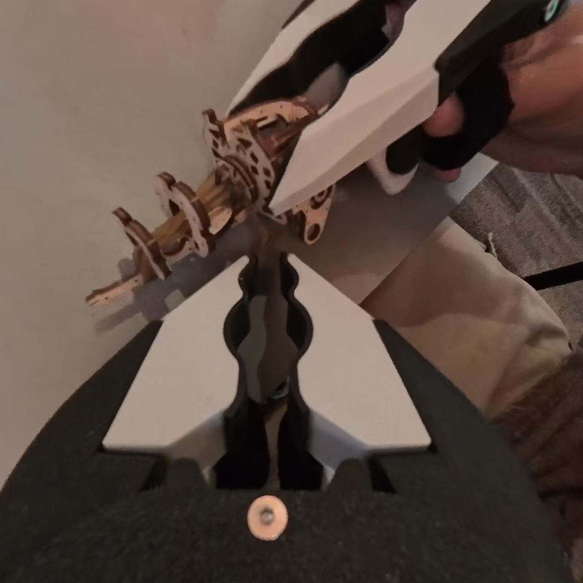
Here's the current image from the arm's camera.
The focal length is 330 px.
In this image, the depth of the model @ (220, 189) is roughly 13 centimetres.
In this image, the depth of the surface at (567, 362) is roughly 30 centimetres.
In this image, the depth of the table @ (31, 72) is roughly 13 centimetres.
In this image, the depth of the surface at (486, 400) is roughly 25 centimetres.
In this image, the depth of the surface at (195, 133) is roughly 16 centimetres.
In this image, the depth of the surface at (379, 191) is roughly 20 centimetres.
